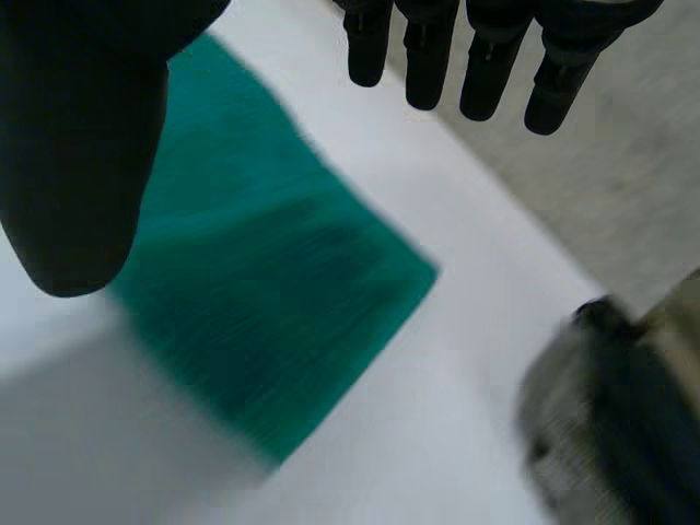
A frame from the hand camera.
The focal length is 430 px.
please estimate depth for the point at [349, 246]
Tell me briefly.
Approximately 27 cm.
What's the extra depth of the point at [500, 241] beyond the point at [226, 205]? Tell me briefly.
Around 22 cm, I think.
How far is the point at [563, 221] from me, looking through this camera? Answer in a sentence.
It's about 57 cm away.
